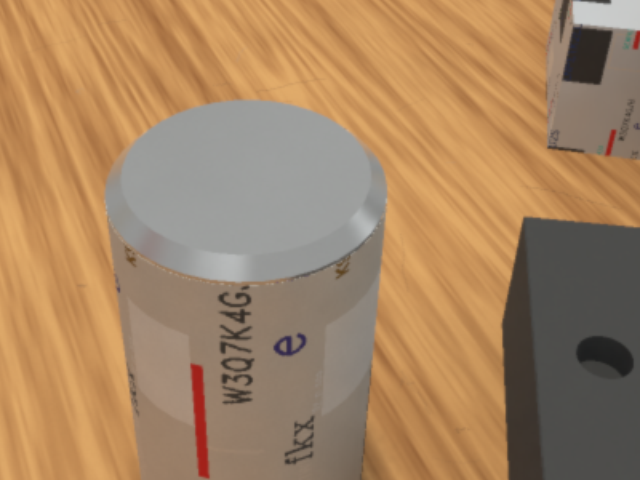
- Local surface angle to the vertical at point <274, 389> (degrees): 0 degrees
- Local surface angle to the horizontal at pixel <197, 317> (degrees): 90 degrees
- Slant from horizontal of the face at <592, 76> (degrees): 90 degrees
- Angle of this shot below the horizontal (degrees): 42 degrees
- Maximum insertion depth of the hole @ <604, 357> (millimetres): 11mm
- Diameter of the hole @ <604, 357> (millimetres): 16mm
